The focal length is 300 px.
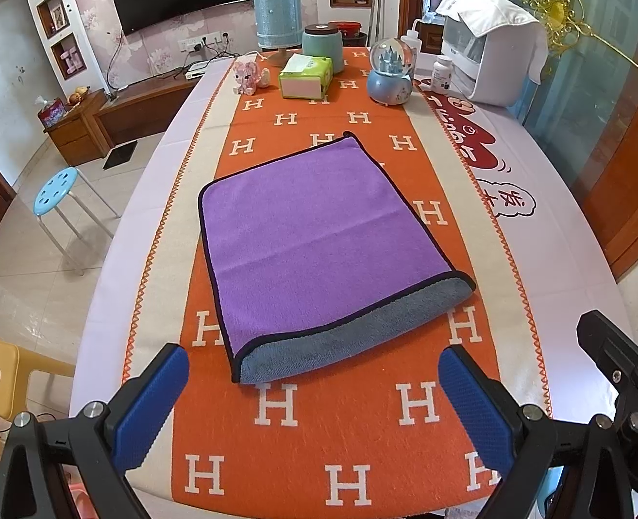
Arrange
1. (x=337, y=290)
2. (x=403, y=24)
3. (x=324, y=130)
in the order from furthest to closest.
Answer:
(x=403, y=24)
(x=324, y=130)
(x=337, y=290)

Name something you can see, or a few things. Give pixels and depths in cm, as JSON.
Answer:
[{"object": "blue canister", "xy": [277, 18], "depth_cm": 60.9}, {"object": "snow globe", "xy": [391, 74], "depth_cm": 53.2}, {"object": "teal jar", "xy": [323, 47], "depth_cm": 61.0}, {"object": "white appliance", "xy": [490, 57], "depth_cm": 48.7}, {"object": "pink toy", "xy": [247, 77], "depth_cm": 61.1}, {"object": "orange H-patterned table runner", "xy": [342, 439], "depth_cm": 26.1}]

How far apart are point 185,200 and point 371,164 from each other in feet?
1.020

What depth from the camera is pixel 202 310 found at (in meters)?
0.344

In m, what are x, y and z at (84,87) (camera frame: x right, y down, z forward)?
(-1.896, -1.419, 1.559)

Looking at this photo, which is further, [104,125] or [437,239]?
[104,125]

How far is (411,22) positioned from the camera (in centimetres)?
119.8

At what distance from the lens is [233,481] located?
0.235 metres

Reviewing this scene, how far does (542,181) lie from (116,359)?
0.785m

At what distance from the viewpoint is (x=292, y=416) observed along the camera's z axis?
0.275 metres

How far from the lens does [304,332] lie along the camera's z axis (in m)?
0.314

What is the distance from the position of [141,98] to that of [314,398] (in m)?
2.288

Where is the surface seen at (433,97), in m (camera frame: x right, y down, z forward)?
(0.285, -0.398, 0.622)

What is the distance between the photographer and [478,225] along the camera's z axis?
1.314 feet

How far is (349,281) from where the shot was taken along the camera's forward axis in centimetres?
35.4

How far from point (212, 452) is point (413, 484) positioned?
0.690ft

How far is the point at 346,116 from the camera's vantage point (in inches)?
22.15

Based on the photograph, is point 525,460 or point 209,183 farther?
point 209,183
